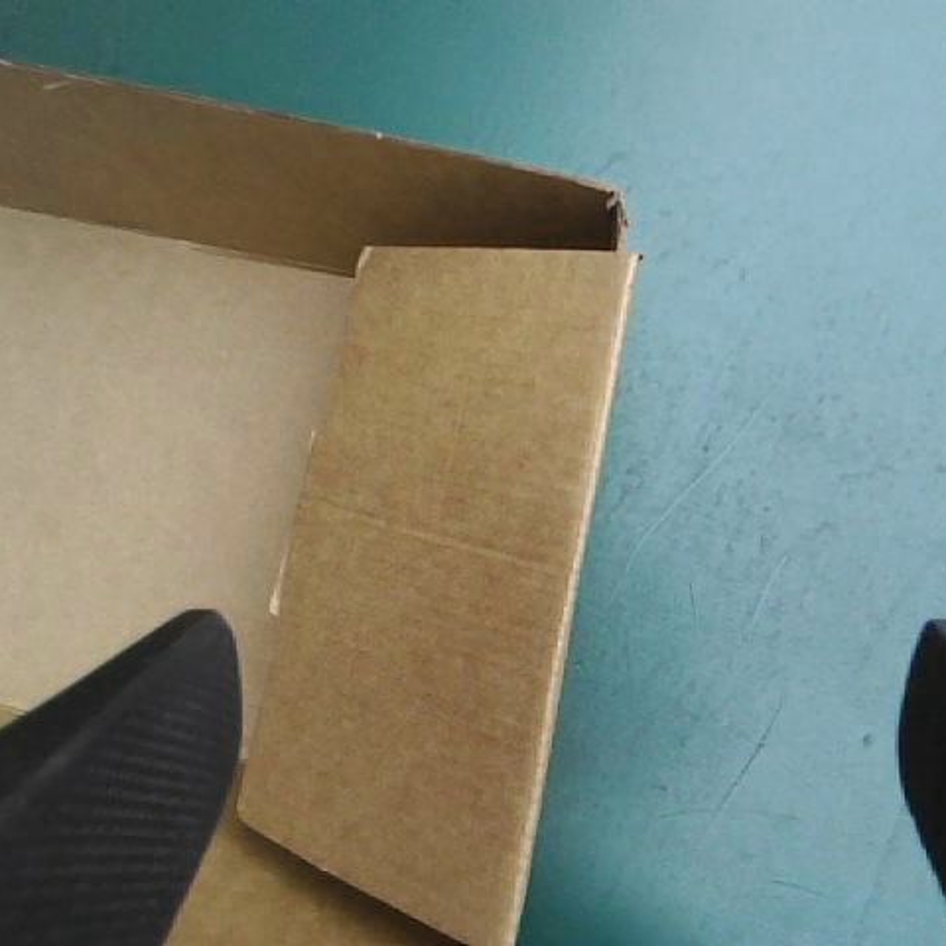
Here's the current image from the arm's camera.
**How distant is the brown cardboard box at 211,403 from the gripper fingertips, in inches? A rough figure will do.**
11 inches

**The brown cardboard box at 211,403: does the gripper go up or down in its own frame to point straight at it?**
down

